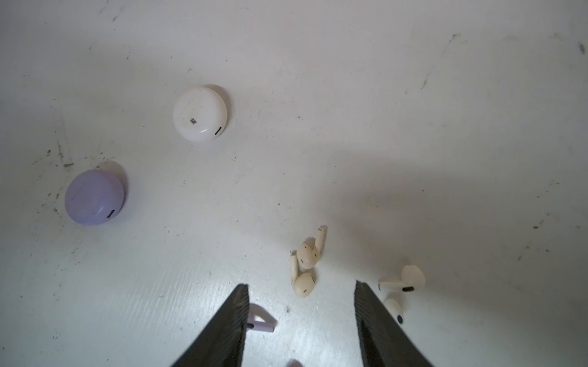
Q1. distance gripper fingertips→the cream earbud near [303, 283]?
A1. 7.3 centimeters

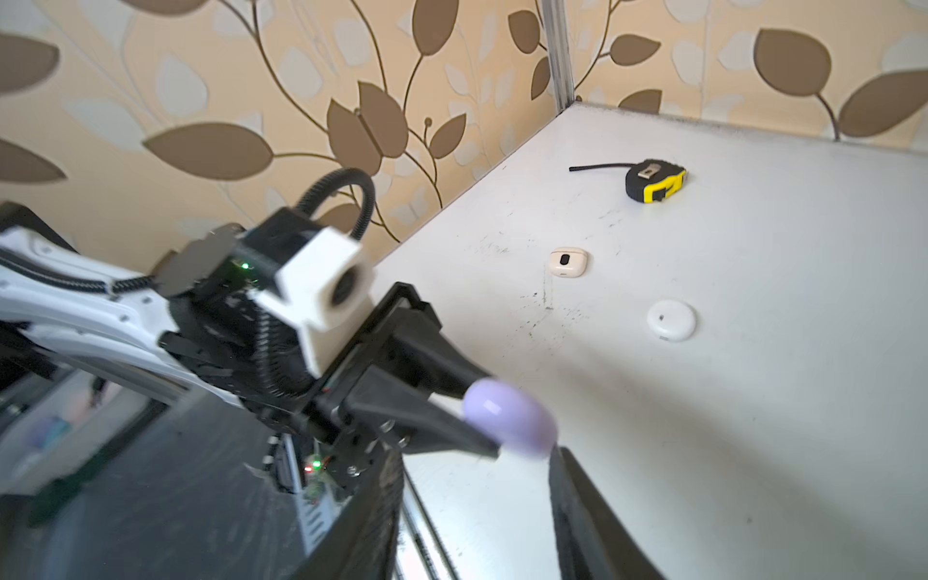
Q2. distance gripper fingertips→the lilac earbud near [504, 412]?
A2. 6.7 centimeters

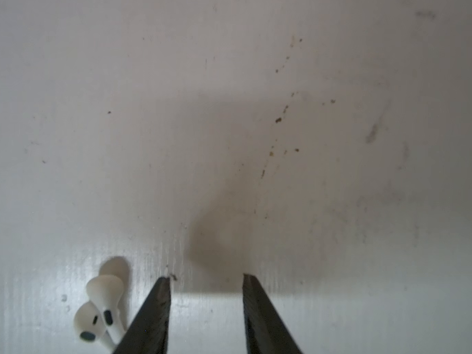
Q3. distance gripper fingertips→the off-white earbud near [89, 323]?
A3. 6.1 centimeters

